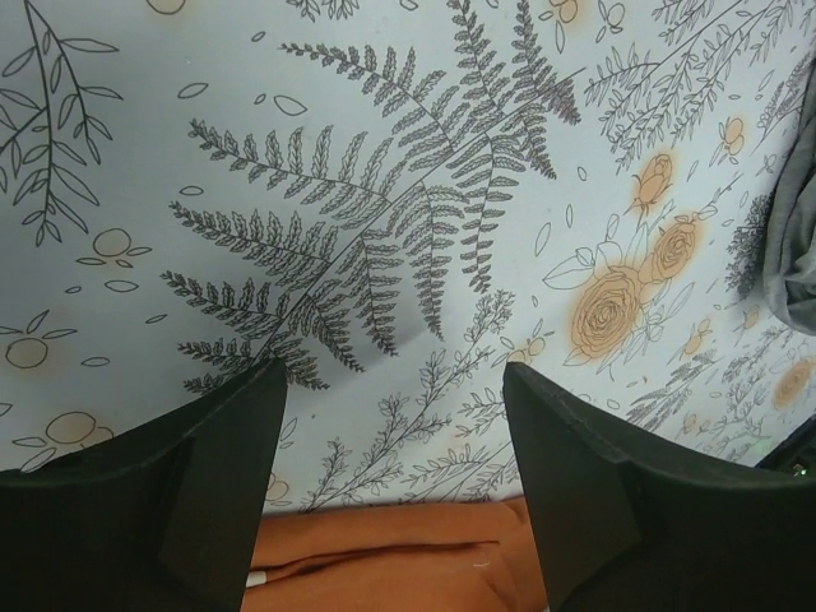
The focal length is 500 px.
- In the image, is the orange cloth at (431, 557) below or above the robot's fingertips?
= below
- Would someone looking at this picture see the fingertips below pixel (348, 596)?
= no
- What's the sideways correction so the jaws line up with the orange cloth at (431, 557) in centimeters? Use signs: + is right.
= +1.5
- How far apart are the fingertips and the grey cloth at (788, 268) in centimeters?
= 20.6
